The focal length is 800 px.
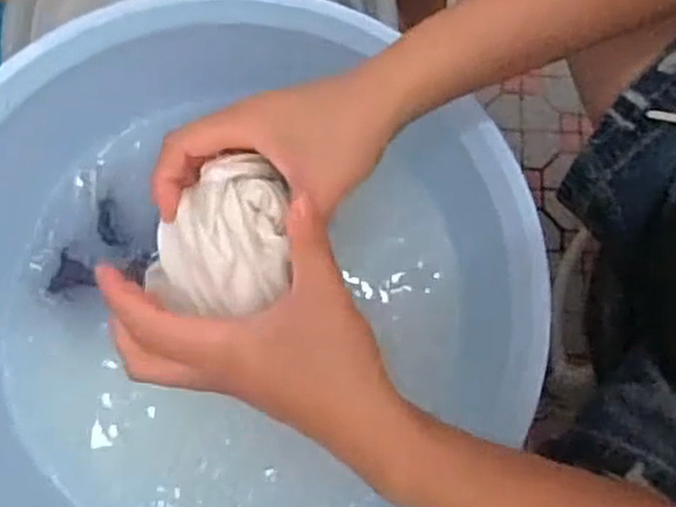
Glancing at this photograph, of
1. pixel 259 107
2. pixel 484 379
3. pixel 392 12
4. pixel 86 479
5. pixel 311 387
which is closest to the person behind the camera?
pixel 311 387

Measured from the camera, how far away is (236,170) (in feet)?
1.297

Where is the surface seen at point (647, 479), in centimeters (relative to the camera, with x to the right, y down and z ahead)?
(17.1, 12.5, 44.4)

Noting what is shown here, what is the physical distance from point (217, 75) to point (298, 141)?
0.234 meters

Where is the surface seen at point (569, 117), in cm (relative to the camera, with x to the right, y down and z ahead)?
(24.0, -14.1, 81.1)

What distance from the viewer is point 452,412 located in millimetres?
514

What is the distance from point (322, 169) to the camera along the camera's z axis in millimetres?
397

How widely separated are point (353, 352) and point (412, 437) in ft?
0.152

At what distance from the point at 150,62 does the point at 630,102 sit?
0.343 metres

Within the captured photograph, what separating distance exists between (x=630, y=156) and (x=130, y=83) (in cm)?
36.3

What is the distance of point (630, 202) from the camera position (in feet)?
1.718

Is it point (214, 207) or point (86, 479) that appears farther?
point (86, 479)

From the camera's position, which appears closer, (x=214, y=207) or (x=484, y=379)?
(x=214, y=207)

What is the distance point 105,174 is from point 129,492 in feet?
0.745

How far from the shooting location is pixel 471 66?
396 mm

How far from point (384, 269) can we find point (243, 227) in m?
0.220

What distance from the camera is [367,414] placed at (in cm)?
36.7

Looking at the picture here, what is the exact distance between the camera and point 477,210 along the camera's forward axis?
1.679 feet

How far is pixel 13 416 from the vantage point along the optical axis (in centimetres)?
57.9

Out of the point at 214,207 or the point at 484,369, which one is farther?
the point at 484,369

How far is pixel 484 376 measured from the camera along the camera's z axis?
499mm

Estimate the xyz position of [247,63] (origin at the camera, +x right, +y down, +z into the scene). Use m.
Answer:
(-0.068, -0.144, 0.604)

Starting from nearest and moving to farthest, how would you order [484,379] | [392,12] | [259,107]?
[259,107] → [484,379] → [392,12]
